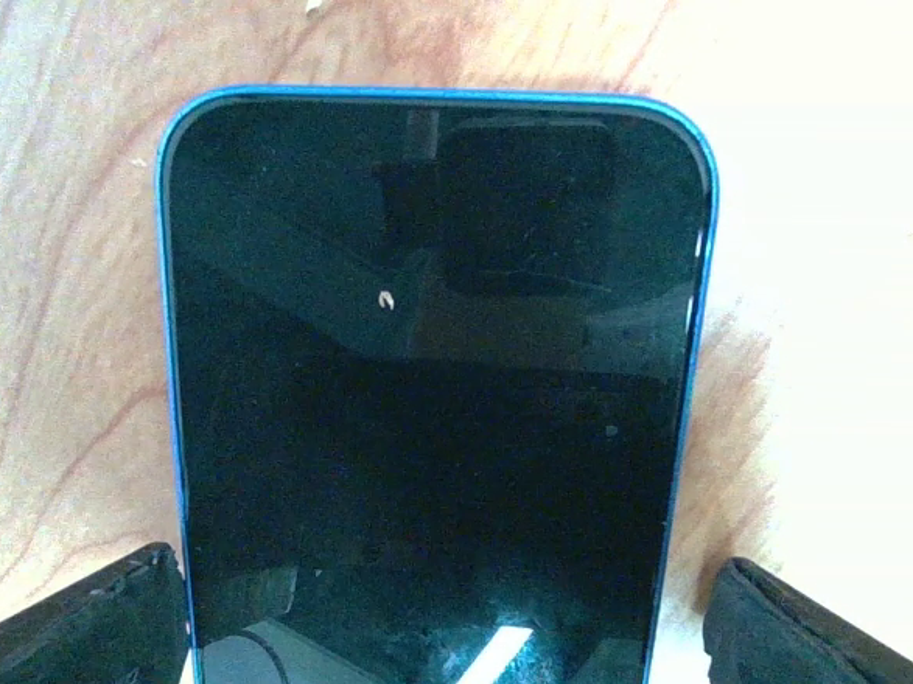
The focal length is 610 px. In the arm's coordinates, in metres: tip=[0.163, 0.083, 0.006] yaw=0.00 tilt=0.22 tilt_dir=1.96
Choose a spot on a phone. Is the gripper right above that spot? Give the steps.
Phone: pixel (444, 659)
Spot straight below the gripper: (452, 577)
Offset right in the image ~ -0.001 m
Offset up in the image ~ -0.013 m
Image right, in the arm's axes = (cos(yaw), sin(yaw)) = (cos(0.00), sin(0.00)) = (1.000, 0.000)
Image up, in the arm's axes = (-sin(yaw), cos(yaw)) = (0.000, 1.000)
Move = offset right * image right + offset up * image up = -0.001 * (1.000, 0.000) + (-0.013) * (0.000, 1.000) = (-0.001, -0.013) m
Goal = tip + move = (0.163, 0.083) + (-0.001, -0.013) = (0.162, 0.070) m
Length of the move = sqrt((-0.001)**2 + (-0.013)**2) = 0.013 m
Lined up (within 0.02 m)? 0.013 < 0.02, so yes
